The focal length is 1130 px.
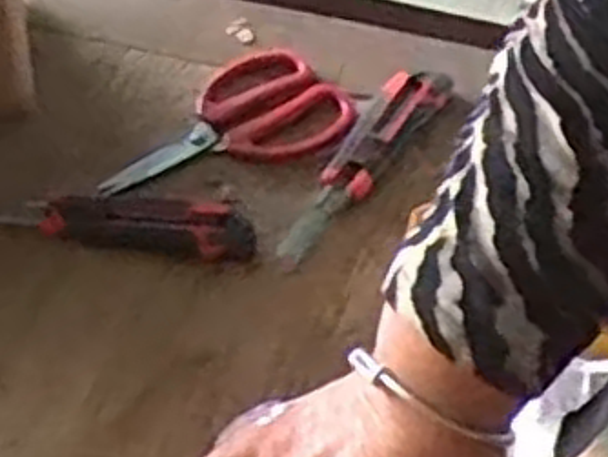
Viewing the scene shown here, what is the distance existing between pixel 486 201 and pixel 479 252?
0.061 feet

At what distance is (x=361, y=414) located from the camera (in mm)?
446

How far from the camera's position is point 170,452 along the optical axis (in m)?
0.63

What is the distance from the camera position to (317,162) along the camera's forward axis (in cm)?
78.0

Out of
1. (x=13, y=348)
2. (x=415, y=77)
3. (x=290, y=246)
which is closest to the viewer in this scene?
(x=13, y=348)

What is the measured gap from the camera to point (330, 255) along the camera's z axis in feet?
2.42

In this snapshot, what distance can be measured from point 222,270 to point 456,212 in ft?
1.02

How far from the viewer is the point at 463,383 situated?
0.42 meters

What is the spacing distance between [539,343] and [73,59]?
0.52 meters

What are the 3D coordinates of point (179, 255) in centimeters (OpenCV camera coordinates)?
(-7.9, 1.7, 71.5)

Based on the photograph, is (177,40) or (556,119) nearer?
(556,119)

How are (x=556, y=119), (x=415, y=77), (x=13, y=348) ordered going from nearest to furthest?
(x=556, y=119) < (x=13, y=348) < (x=415, y=77)

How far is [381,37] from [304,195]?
18.2cm

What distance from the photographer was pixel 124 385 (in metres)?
0.65

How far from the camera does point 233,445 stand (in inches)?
19.51

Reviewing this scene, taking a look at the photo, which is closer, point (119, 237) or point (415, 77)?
point (119, 237)

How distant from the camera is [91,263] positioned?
0.70 metres

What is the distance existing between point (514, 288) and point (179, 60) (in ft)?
1.59

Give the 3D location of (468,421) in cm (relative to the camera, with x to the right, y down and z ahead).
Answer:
(6.0, 7.1, 43.0)

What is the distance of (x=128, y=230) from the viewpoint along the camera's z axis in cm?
72.0

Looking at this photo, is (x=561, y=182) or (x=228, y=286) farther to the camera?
(x=228, y=286)

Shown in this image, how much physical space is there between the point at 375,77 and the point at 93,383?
325mm

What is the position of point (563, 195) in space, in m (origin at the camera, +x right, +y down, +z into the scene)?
(0.089, -0.012, 0.400)
